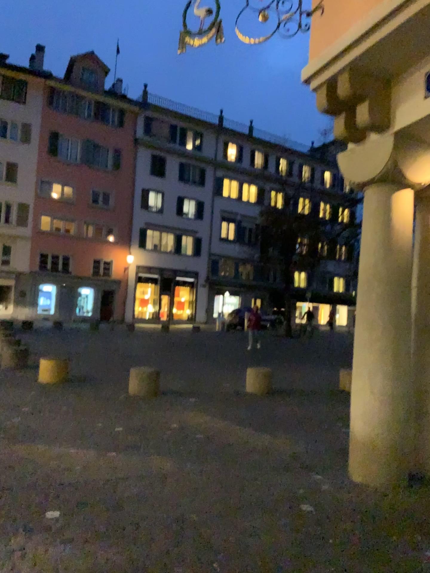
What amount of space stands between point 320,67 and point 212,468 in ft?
12.0

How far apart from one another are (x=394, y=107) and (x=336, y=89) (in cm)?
56

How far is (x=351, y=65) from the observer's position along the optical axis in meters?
3.84

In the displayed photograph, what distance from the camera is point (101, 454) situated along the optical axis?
4391 mm

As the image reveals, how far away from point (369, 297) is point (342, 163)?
4.28 feet

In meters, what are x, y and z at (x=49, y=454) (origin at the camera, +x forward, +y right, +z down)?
(4.33, -1.50, 1.58)

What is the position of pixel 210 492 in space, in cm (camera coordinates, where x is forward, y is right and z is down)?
(361, -3, 161)

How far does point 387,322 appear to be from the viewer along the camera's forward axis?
429cm

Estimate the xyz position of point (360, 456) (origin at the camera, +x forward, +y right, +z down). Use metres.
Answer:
(4.12, 1.27, 1.53)

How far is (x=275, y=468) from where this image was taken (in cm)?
437

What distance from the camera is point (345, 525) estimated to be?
3.18 metres

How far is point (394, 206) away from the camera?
4.35 m

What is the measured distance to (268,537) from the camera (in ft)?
9.60

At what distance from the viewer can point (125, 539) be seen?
2.81 metres

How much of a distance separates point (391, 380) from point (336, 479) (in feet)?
3.28

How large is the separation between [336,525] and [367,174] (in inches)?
115

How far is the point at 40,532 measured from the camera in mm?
2848
